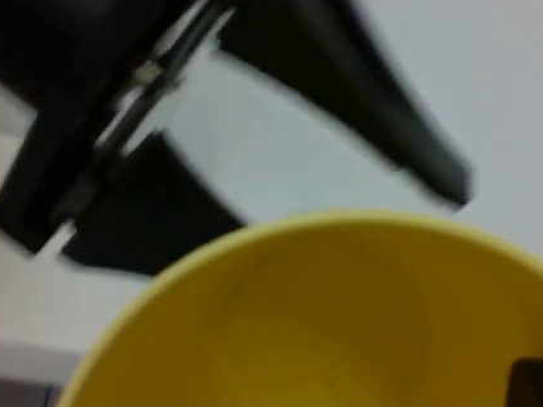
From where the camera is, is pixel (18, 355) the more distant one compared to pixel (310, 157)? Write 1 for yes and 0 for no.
0

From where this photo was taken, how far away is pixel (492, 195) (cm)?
66 centimeters

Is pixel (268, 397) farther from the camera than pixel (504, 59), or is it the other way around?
pixel (504, 59)

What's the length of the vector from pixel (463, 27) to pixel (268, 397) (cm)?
56 centimeters

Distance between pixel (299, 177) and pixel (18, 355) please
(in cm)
30 centimeters

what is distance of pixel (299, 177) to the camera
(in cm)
72 centimeters

